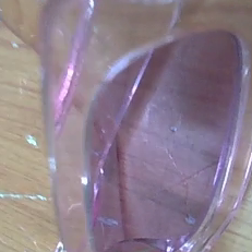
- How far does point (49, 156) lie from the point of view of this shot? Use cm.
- 13.6 cm
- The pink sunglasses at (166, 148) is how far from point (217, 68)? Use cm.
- 2.7 cm
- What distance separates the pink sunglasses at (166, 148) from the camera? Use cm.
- 10.6 cm
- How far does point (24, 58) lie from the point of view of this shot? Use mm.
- 119 mm
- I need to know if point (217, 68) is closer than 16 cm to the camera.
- yes
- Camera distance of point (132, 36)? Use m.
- 0.094 m
